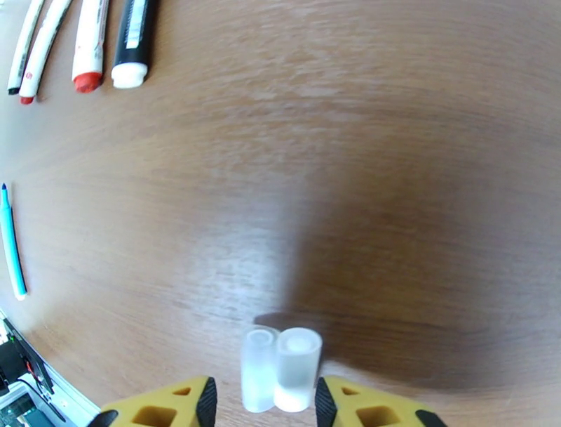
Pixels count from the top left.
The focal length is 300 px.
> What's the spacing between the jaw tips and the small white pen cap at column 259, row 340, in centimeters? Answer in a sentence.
Right now, the small white pen cap at column 259, row 340 is 1.8 cm from the gripper tips.
